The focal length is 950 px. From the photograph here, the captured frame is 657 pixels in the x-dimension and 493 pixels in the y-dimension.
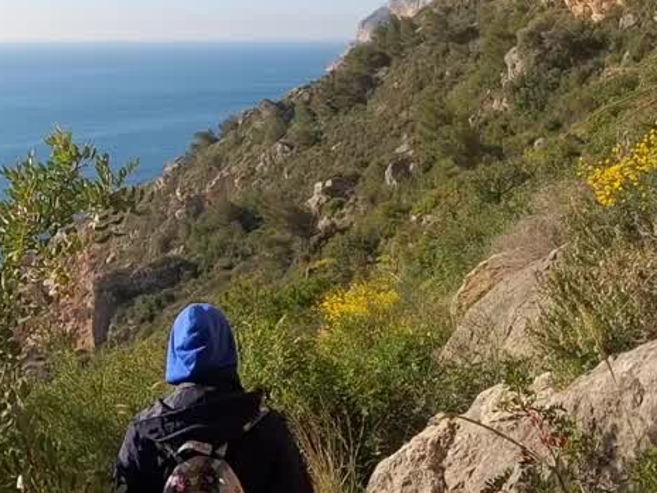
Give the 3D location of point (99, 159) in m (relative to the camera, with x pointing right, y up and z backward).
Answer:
(-0.63, 0.24, -2.67)

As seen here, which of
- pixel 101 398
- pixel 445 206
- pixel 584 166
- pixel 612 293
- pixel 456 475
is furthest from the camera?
pixel 445 206

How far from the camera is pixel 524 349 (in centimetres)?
533

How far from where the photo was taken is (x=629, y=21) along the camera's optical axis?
29402mm

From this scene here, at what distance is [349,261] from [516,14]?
2236 centimetres

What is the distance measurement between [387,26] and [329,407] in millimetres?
46216

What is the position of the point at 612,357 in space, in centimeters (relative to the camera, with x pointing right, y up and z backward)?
(130, -51, -431)

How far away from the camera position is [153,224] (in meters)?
38.1

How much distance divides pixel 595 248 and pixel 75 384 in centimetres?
376

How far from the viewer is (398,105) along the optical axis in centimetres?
3969

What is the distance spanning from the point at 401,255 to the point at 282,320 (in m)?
9.85

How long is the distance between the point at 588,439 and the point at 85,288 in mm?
2207

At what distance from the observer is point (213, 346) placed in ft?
8.55

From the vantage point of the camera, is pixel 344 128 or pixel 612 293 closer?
pixel 612 293

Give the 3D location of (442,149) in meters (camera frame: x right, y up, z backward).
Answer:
(3.45, 2.89, -28.76)

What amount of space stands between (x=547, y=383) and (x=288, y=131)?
1587 inches

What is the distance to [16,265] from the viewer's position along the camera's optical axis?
256 cm

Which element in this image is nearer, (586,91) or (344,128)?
(586,91)

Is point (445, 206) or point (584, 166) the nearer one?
point (584, 166)

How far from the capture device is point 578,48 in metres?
30.7

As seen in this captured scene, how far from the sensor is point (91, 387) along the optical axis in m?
6.74

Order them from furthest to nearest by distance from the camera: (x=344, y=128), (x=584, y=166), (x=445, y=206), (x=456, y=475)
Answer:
1. (x=344, y=128)
2. (x=445, y=206)
3. (x=584, y=166)
4. (x=456, y=475)

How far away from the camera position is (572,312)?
4867 mm
